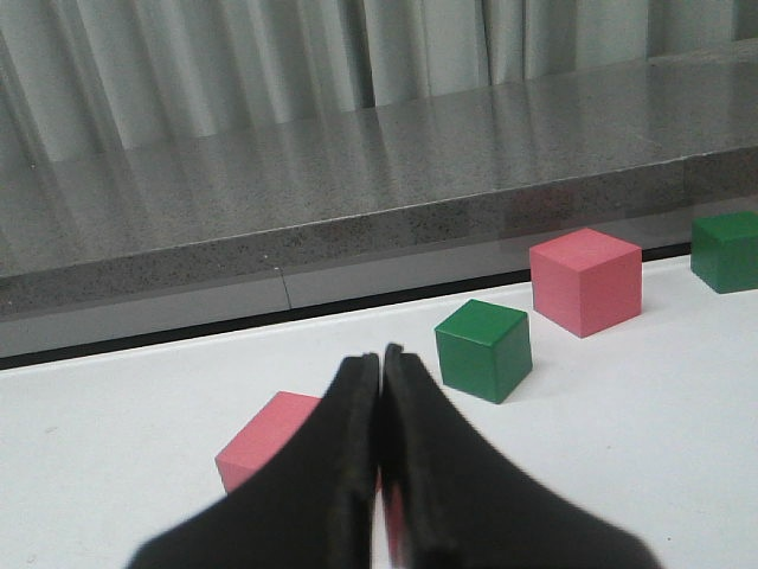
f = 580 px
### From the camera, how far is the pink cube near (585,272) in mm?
436

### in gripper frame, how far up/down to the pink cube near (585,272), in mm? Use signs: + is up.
-89

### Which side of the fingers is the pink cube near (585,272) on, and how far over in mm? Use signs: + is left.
-158

